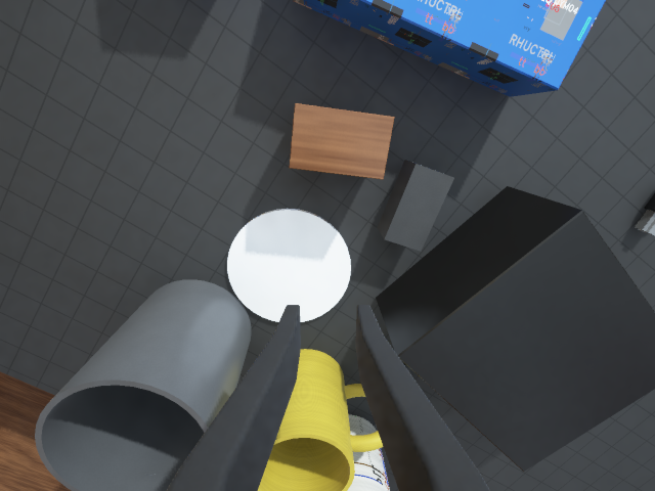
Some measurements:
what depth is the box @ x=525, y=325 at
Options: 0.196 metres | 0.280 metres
0.196 metres
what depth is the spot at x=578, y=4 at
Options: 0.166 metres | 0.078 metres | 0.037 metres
0.166 metres
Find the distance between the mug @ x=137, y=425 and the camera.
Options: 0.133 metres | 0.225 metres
0.225 metres
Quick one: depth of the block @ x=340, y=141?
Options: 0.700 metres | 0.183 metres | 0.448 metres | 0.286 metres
0.183 metres
